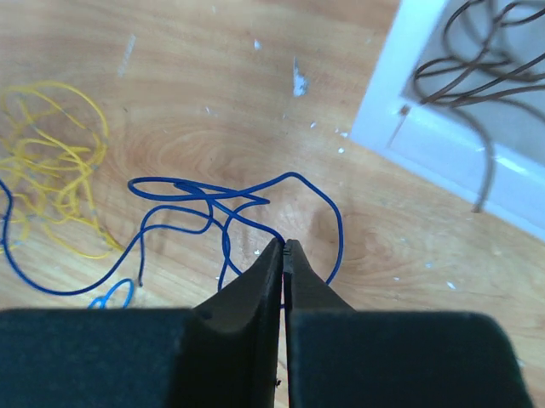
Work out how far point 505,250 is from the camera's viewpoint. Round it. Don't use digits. Sixteen centimetres
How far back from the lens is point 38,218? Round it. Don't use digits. Twenty-two centimetres
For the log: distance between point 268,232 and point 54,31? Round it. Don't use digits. Sixteen centimetres
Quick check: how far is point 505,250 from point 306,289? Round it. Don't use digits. Twelve centimetres
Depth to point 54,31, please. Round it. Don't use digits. Twenty-one centimetres
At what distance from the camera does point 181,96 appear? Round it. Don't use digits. Nineteen centimetres
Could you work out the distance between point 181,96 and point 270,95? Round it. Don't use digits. Five centimetres
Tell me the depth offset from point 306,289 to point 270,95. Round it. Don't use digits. Nine centimetres
